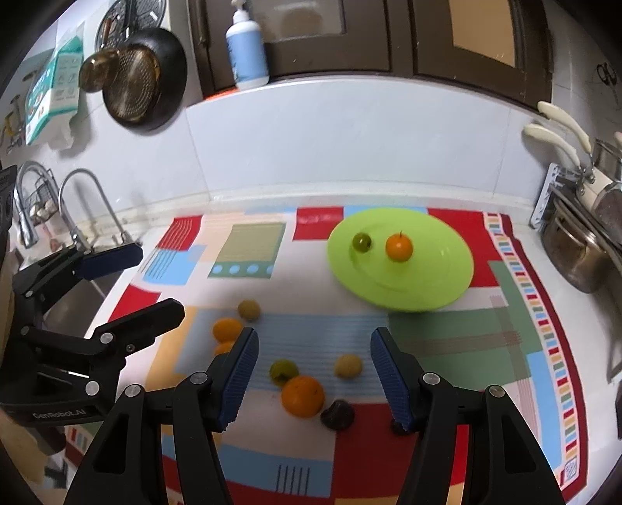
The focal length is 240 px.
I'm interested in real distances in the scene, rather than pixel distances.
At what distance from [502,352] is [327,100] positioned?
1.386 feet

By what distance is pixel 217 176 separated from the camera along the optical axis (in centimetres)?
41.4

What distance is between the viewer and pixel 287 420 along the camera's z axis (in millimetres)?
195

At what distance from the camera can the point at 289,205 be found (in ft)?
1.40

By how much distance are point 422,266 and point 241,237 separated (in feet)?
0.98

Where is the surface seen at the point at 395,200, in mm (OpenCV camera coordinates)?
(144, -119, 397)

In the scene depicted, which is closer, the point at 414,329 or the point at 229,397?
the point at 229,397

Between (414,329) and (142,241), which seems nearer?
(414,329)

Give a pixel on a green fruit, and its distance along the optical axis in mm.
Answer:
(362, 242), 336 mm

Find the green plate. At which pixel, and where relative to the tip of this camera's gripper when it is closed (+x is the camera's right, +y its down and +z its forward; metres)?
(428, 288), offset (0.144, -0.010, 0.153)

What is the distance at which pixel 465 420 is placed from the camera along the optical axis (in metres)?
0.06

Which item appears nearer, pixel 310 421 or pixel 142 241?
pixel 310 421

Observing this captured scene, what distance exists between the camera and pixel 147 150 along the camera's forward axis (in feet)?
1.20

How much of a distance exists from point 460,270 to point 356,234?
0.548ft

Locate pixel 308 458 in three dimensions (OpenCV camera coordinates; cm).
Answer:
(-0.5, 17.2, 16.6)

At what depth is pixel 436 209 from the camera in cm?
39.0

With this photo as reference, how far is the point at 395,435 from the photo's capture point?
17.2 cm

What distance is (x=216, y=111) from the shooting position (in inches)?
12.56

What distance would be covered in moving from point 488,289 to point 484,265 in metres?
0.05
